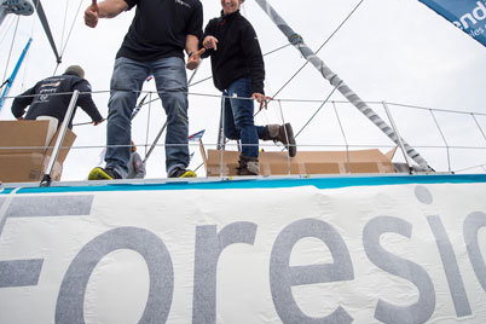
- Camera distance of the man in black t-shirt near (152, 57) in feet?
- Its depth is about 8 feet.
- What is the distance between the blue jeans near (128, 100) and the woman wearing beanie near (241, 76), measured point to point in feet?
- Looks like 3 feet.
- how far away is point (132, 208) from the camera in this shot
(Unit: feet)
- 5 feet from the camera.
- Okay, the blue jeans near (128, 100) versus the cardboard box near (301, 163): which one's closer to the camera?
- the blue jeans
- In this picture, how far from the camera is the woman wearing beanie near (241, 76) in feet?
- Close to 9 feet.
